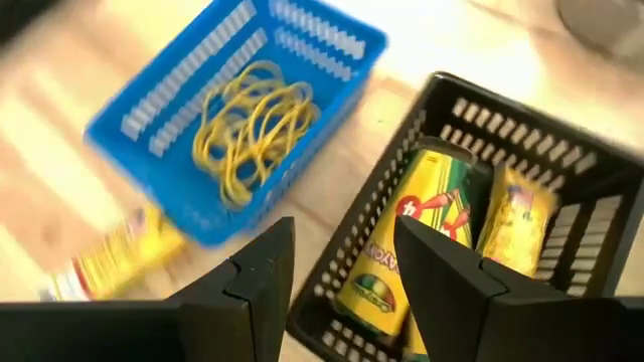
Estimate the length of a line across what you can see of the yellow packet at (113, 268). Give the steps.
Real span ≈ 3.2 cm
Endpoints: (96, 245), (126, 285)
Apparent span = √((126 - 96)² + (285 - 245)²) = 50 px
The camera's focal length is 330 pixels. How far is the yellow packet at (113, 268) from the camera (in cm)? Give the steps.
Distance from the camera = focal length × real span / apparent span = 330 × 3.2 / 50 = 21.1 cm
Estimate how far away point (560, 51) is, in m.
0.23
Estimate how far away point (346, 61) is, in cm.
22.1
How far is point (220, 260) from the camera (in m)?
0.21
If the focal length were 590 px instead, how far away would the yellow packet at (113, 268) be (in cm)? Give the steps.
Distance from the camera = focal length × real span / apparent span = 590 × 3.2 / 50 = 37.8 cm
